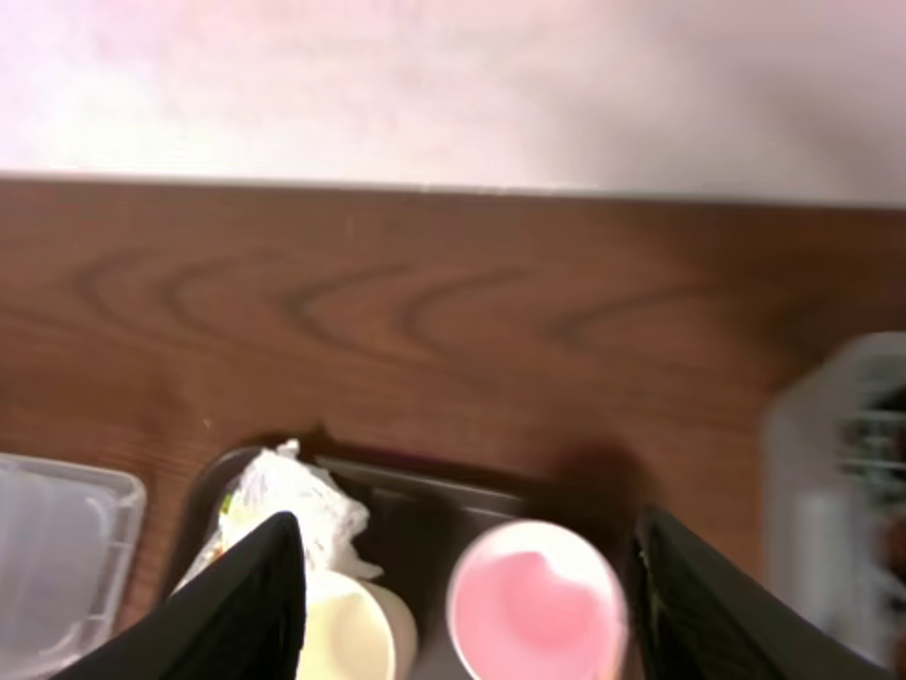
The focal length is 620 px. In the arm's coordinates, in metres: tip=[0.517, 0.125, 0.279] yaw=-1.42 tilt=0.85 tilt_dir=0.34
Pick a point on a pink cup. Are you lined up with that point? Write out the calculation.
Pink cup: pixel (538, 620)
Going straight down, the gripper lands at: (551, 586)
Gap right in the picture: about -0.006 m
Gap up in the picture: about -0.014 m
Picture right, in the arm's axes = (cos(yaw), sin(yaw)) = (cos(-1.42), sin(-1.42)) = (0.150, -0.989)
Picture up, in the arm's axes = (-sin(yaw), cos(yaw)) = (0.989, 0.150)
Move = gap right * picture right + gap up * picture up = -0.006 * (0.150, -0.989) + (-0.014) * (0.989, 0.150) = (-0.015, 0.004) m
Target = tip + move = (0.517, 0.125) + (-0.015, 0.004) = (0.502, 0.129) m
Distance to move = sqrt((-0.015)^2 + 0.004^2) = 0.016 m
Lined up (within 0.02 m)? 0.016 < 0.02, so yes
